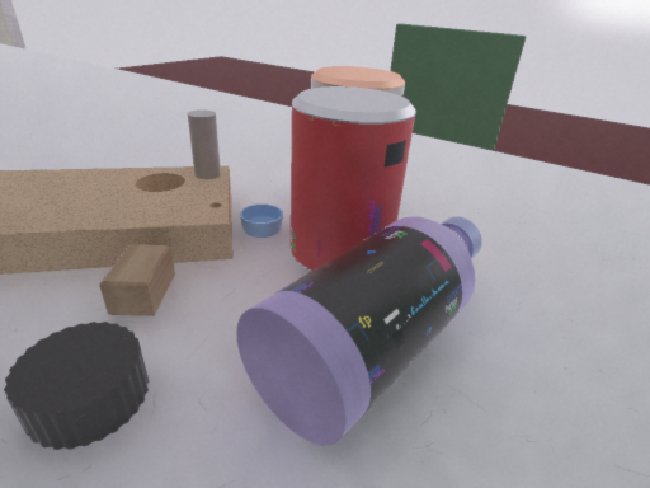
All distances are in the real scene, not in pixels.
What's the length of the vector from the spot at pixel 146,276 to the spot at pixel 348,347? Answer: 0.133 meters
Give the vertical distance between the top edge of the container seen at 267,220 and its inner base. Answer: 0.010 meters
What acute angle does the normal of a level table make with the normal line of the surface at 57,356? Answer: 0°
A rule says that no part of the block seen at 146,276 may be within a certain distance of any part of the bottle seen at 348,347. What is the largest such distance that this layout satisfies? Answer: 0.072 meters
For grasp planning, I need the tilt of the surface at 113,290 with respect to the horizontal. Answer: 87°
